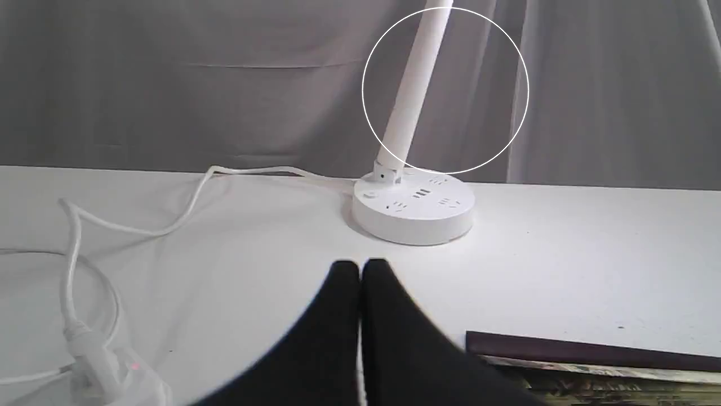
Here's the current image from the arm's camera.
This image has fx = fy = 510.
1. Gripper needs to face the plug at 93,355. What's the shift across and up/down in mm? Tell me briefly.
161 mm to the left and 145 mm down, roughly.
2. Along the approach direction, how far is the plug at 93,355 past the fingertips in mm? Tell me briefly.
Looks like 156 mm.
